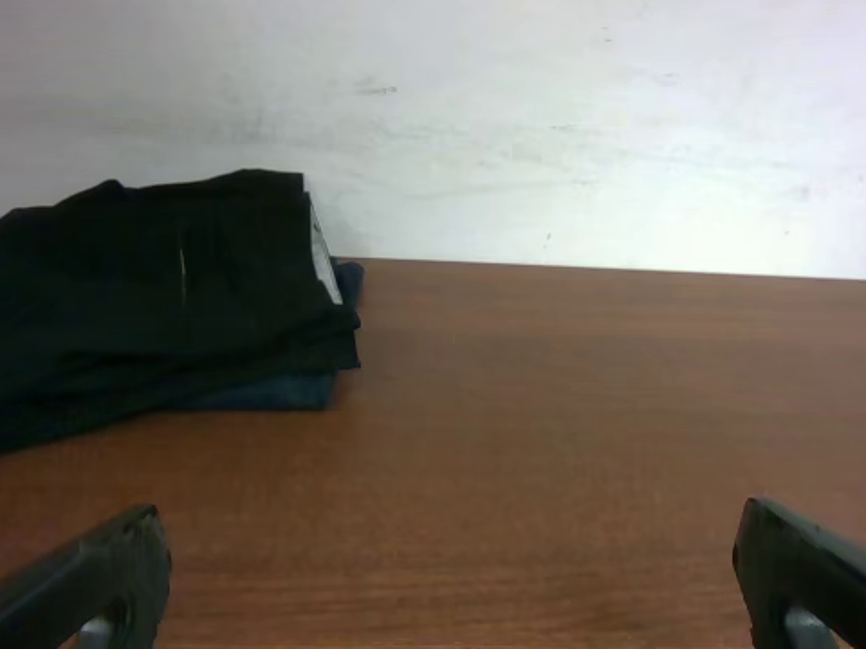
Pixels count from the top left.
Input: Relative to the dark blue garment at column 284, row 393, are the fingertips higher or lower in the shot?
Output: In the shot, the fingertips appear lower than the dark blue garment at column 284, row 393.
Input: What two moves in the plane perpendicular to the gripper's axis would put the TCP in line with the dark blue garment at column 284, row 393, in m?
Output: It's 0.114 meters left and 0.138 meters down in the gripper's frame.
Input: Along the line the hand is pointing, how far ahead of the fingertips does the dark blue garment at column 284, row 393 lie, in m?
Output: 0.255 meters more.
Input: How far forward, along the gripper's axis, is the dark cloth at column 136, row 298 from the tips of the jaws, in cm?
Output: Looks like 28.3 centimeters.
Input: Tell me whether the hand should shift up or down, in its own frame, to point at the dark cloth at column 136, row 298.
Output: To aim directly at the dark cloth at column 136, row 298, the end effector must shift, in its own frame, down.
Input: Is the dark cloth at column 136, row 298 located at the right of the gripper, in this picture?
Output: No.
